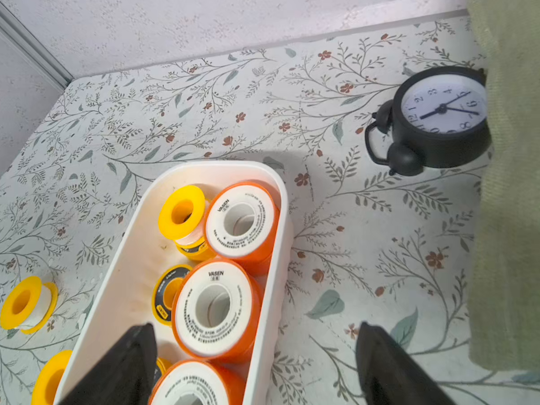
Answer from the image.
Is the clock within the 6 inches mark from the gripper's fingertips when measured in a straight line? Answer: nope
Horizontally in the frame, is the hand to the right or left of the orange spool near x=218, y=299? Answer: right
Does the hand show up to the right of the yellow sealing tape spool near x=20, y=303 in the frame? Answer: yep
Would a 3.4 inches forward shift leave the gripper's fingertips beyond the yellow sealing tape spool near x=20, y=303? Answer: nope
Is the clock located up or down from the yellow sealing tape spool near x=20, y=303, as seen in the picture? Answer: up
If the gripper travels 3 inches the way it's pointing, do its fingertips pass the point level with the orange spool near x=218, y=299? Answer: nope
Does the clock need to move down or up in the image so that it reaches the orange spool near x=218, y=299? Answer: down
